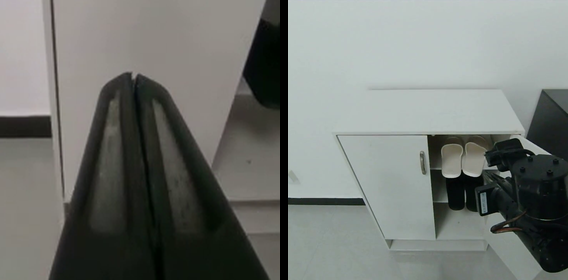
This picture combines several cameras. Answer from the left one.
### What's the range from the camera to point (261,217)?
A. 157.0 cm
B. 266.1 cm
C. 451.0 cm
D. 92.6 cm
D

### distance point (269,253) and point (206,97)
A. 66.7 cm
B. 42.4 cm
B

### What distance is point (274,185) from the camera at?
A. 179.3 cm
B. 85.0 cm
B

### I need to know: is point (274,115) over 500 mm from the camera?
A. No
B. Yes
B

